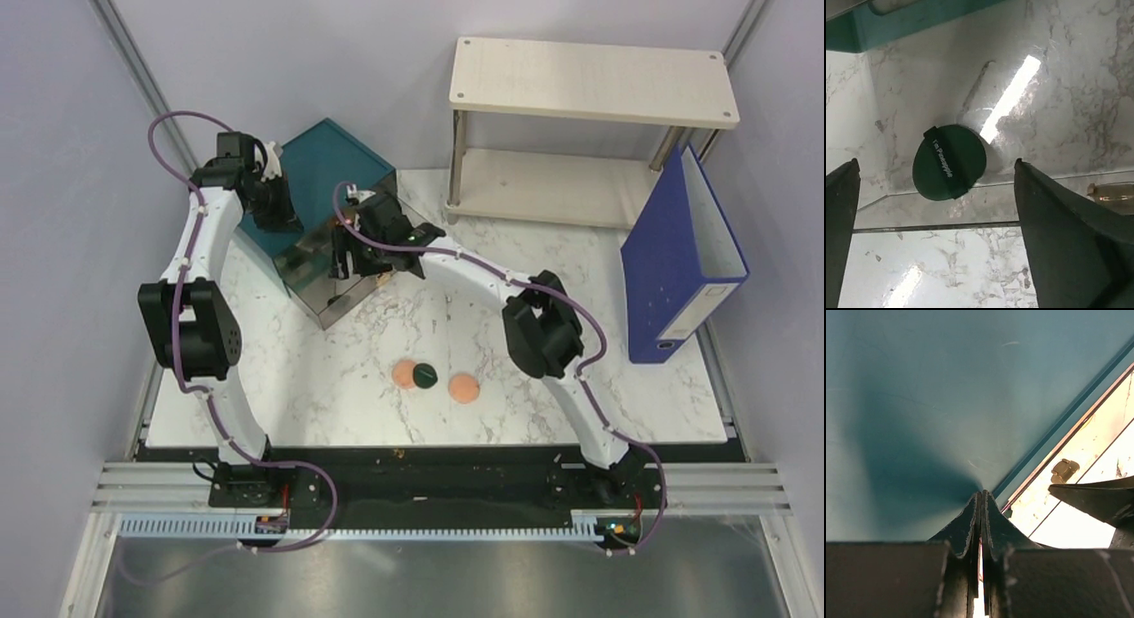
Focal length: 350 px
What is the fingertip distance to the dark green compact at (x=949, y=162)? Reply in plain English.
About 7.1 cm from the dark green compact at (x=949, y=162).

